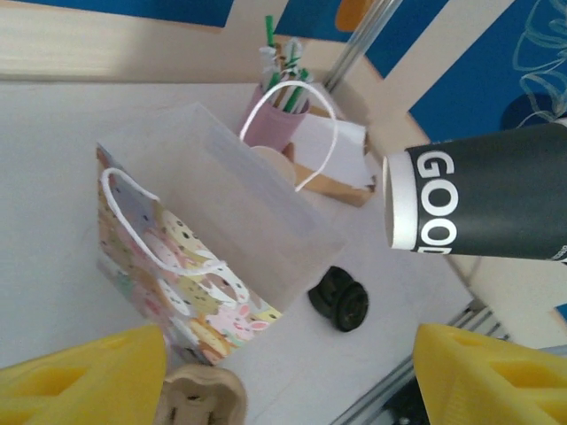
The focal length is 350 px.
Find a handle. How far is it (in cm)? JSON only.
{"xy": [191, 272], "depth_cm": 30.8}
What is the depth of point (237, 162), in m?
0.37
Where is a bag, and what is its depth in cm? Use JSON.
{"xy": [209, 303], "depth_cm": 32.6}
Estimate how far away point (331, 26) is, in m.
0.85
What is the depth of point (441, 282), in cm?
78.8
